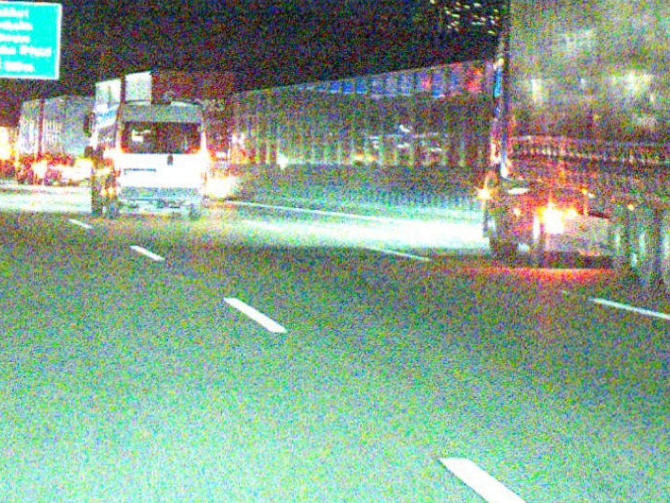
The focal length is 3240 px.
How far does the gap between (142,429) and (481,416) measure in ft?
6.94

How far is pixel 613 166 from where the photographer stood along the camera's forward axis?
39.3m

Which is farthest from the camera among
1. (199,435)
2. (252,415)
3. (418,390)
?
(418,390)

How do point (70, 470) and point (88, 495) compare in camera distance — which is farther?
point (70, 470)

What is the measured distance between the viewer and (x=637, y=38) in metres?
38.2

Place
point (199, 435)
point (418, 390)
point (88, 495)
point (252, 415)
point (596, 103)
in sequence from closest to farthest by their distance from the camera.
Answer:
point (88, 495) → point (199, 435) → point (252, 415) → point (418, 390) → point (596, 103)

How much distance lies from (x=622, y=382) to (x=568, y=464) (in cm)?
583

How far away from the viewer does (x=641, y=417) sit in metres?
18.6

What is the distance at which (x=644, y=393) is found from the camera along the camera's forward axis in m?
20.6

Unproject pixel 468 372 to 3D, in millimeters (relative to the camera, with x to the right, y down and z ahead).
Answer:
(922, 832, 22565)

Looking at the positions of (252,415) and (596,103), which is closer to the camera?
(252,415)

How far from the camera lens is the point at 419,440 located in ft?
55.9

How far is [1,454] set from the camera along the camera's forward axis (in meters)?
16.2

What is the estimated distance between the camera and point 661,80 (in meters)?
36.6

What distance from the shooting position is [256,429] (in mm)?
17720

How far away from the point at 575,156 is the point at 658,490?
27.3 meters

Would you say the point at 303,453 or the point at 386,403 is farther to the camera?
the point at 386,403

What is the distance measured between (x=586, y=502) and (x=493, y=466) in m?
1.66

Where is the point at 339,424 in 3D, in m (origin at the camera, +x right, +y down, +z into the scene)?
(0.03, 0.96, 18.20)

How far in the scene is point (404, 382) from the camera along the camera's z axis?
21383 mm

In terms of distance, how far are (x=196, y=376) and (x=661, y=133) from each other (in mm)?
15381

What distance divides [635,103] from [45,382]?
18.0 m

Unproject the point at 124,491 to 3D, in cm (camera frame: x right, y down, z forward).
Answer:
(-95, 107, 1454)
